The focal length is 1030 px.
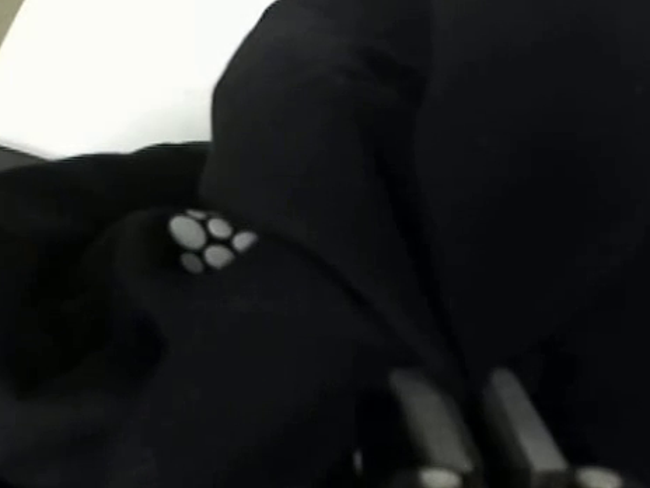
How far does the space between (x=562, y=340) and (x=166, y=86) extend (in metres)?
0.289

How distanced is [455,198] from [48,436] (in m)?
0.088

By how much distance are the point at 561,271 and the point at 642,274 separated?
1.7 centimetres

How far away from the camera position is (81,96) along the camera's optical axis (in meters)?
0.434

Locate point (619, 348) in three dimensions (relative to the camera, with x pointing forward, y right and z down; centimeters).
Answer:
(17.7, 5.0, 1.8)

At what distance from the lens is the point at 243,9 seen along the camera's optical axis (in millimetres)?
427

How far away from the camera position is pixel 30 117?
43.6cm

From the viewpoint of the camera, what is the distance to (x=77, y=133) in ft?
1.424

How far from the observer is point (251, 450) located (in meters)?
0.169

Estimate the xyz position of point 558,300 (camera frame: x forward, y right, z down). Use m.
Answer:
(0.171, 0.038, 0.010)

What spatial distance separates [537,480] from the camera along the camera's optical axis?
0.136 m

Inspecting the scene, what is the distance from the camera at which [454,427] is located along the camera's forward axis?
0.148 meters

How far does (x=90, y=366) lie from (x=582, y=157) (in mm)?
99

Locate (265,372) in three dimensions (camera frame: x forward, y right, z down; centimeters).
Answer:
(17.2, -1.0, 2.2)

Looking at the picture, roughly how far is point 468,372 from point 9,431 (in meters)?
0.088

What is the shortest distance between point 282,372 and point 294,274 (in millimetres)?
17

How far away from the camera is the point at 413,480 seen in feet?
0.426

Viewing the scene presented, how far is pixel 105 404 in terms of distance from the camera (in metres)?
0.190
